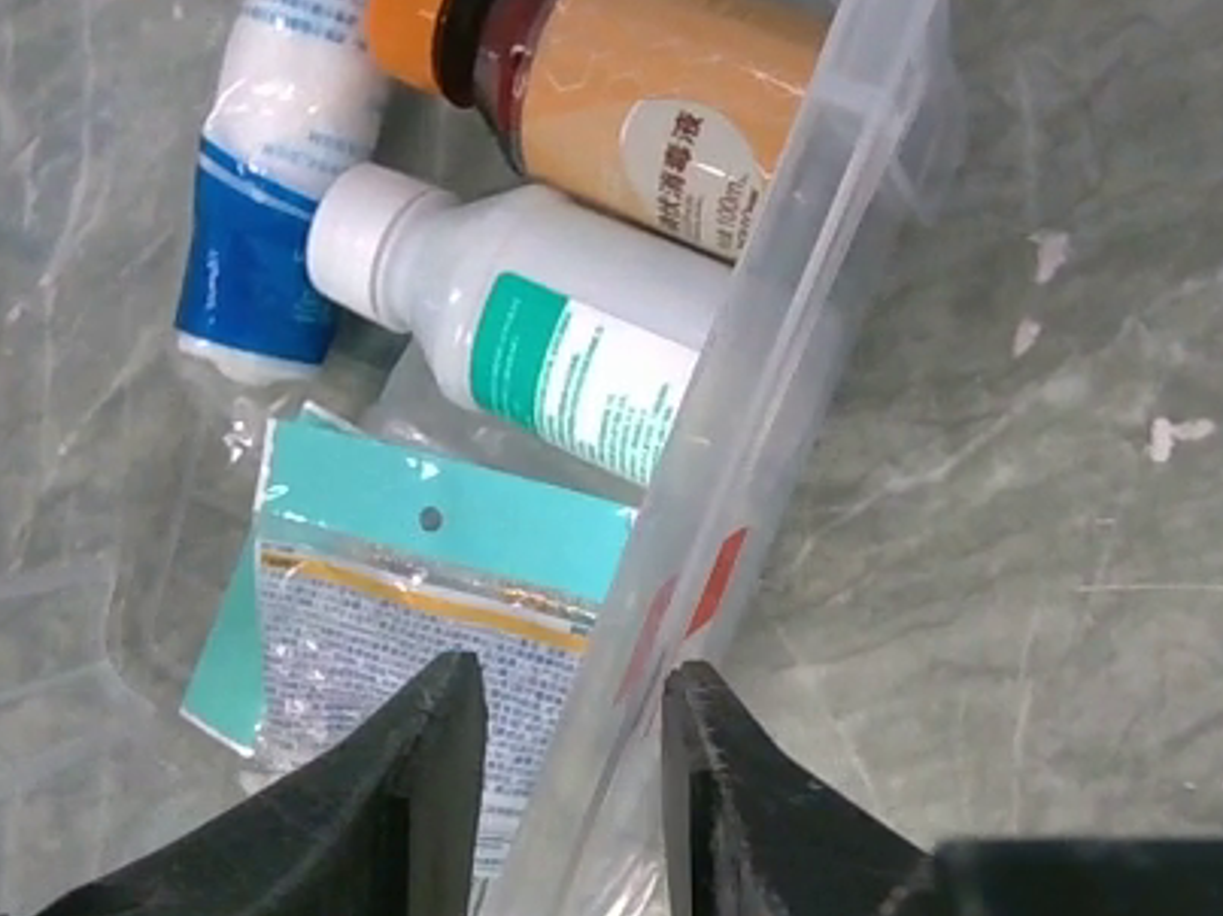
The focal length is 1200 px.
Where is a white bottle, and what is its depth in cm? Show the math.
Pixel: (556, 316)
Opposite edges: (460, 401), (549, 191)
Span in pixels = √((549 − 460)² + (401 − 191)²) = 228 px
True span ≈ 4.1 cm
Depth = focal length × true span / span in pixels = 1200 × 4.1 / 228 = 21.6 cm
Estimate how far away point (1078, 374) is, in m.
0.227
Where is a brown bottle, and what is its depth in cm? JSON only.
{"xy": [638, 86], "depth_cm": 19.6}
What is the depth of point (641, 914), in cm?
26.8
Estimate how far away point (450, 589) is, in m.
0.228
